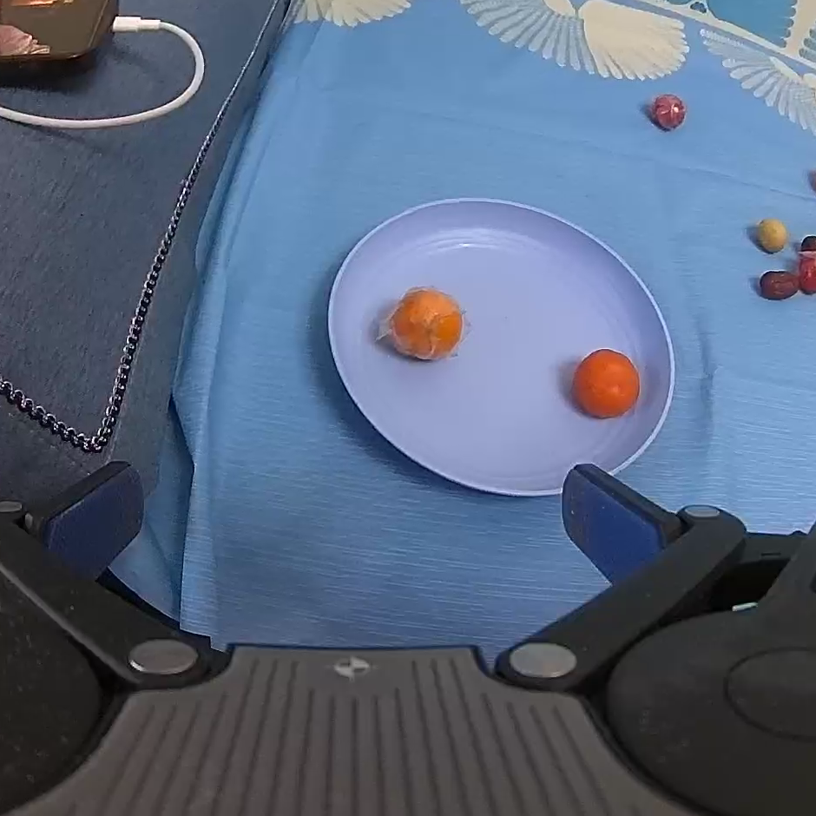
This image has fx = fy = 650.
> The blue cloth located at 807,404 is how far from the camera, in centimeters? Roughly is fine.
Its depth is about 35 cm.
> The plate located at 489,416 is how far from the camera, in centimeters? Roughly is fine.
Its depth is about 33 cm.
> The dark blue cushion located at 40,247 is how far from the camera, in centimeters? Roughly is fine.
Its depth is about 23 cm.
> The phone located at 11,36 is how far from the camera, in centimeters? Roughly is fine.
Its depth is about 24 cm.
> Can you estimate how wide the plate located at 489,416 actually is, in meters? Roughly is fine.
I'd say 0.19 m.
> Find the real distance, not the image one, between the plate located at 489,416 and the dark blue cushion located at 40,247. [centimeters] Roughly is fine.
23 cm or so.
